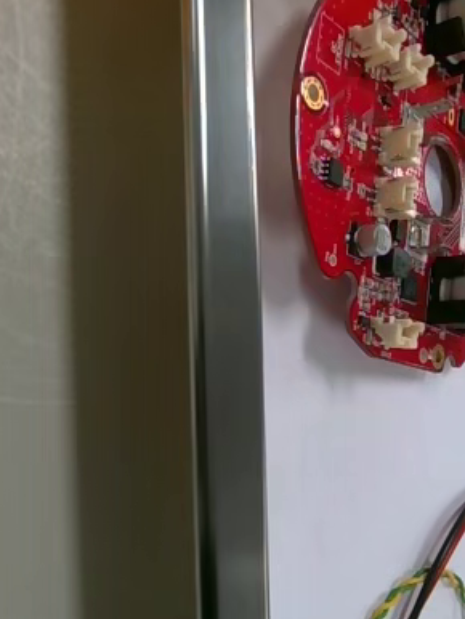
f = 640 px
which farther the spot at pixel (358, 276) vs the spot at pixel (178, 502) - the spot at pixel (358, 276)
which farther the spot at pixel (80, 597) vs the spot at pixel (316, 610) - the spot at pixel (316, 610)
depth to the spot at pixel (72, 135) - 110 millimetres
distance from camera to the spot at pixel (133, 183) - 117 millimetres
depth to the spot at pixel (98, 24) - 115 millimetres
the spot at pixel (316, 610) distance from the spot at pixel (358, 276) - 88 millimetres
